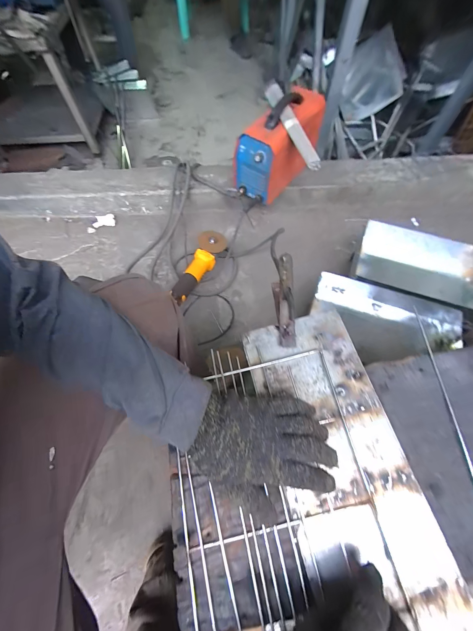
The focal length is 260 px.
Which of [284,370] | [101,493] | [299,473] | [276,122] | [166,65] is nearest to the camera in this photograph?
[299,473]

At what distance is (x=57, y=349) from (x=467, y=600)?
1.630ft

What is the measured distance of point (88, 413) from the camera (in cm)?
34.0

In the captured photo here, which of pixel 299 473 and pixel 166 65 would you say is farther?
pixel 166 65

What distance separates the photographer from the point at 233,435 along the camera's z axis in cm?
26.6

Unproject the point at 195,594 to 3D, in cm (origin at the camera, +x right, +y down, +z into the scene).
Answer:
(-4.5, 30.8, 28.2)

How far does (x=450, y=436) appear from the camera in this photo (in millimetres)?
329

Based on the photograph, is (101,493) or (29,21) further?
(29,21)

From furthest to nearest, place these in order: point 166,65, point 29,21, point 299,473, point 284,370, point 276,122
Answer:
point 166,65
point 29,21
point 276,122
point 284,370
point 299,473

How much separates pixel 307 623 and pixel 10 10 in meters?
2.026

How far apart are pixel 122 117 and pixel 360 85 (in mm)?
1519

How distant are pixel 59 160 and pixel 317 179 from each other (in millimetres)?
1650

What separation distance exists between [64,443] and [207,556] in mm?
220

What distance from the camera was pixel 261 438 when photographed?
0.269 metres

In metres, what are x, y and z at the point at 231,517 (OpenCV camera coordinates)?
(-0.006, 0.245, 0.309)

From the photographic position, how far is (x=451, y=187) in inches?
38.10

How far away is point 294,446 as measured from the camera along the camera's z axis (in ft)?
0.896

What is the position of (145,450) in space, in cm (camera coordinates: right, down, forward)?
(-24.0, 35.5, 67.3)

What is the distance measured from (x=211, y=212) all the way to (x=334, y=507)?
97.0cm

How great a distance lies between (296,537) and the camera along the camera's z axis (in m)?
0.298

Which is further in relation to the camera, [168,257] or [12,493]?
[168,257]

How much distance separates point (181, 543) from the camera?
0.991ft

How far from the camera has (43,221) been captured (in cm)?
102.0
